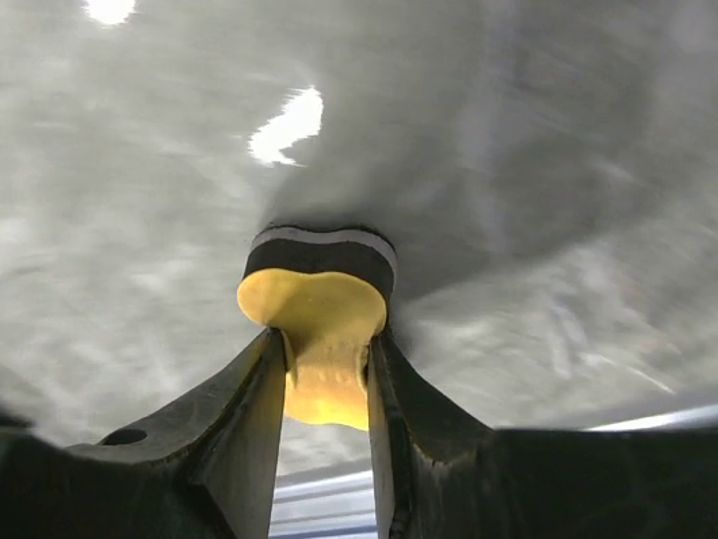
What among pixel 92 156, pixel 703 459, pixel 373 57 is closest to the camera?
pixel 703 459

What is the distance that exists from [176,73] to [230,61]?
0.042ft

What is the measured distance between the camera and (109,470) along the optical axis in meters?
0.042

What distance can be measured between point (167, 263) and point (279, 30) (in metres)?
0.085

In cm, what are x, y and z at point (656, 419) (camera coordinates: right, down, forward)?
(10.0, 5.0, 17.9)

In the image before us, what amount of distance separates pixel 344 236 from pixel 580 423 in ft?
0.391

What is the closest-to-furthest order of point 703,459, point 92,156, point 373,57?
point 703,459 < point 373,57 < point 92,156

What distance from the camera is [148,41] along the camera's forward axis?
10.5cm

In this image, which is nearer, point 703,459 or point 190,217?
point 703,459

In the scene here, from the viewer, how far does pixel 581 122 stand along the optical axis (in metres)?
0.104

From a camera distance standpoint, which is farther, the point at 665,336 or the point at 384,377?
the point at 665,336

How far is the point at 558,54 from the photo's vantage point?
3.74 inches

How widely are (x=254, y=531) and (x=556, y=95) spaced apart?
0.323ft

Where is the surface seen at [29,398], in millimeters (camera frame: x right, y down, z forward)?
(-166, 65, 260)

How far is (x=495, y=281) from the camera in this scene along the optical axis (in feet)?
0.464

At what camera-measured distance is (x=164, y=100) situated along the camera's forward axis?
4.53 inches

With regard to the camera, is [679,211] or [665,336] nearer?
[679,211]

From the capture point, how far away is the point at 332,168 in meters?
0.122

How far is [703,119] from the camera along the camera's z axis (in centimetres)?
10.0

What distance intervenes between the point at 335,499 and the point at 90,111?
0.245m

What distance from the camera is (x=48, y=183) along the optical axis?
0.462ft

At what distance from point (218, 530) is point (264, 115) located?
3.19 inches

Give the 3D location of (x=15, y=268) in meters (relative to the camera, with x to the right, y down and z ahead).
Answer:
(-0.115, 0.000, 0.174)
